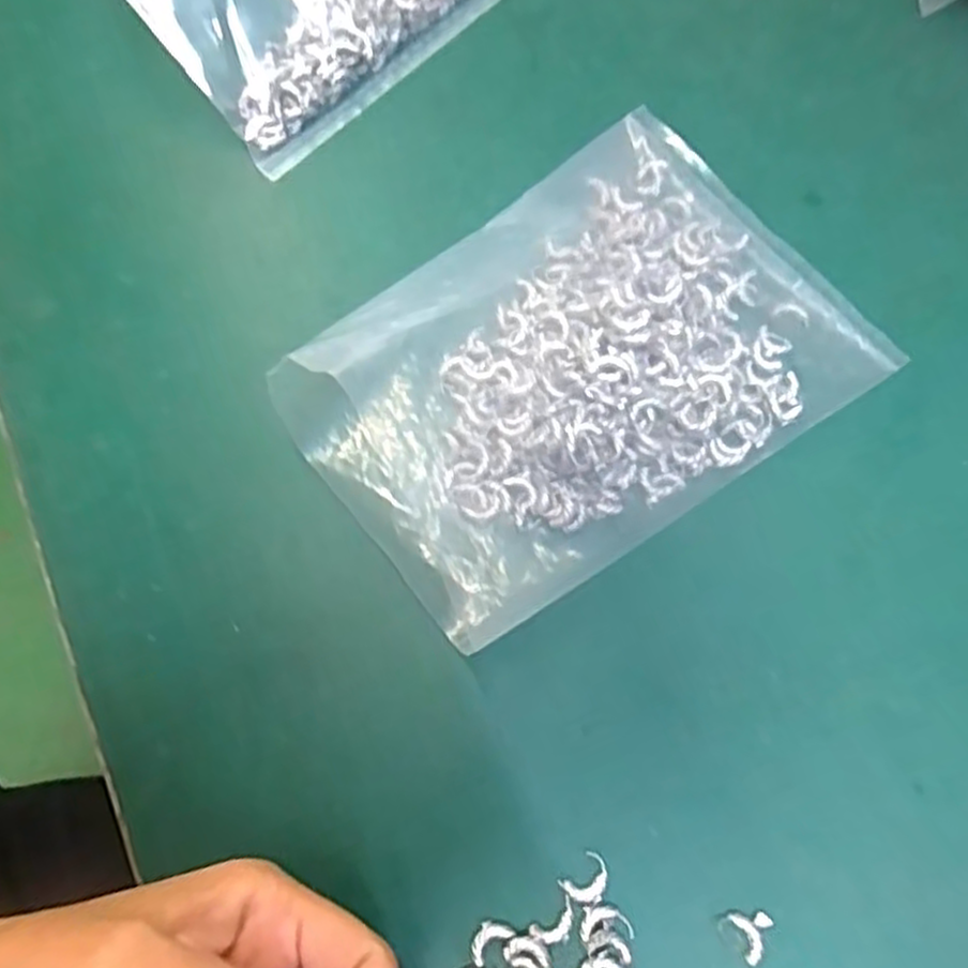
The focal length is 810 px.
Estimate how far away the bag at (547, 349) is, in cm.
28.9
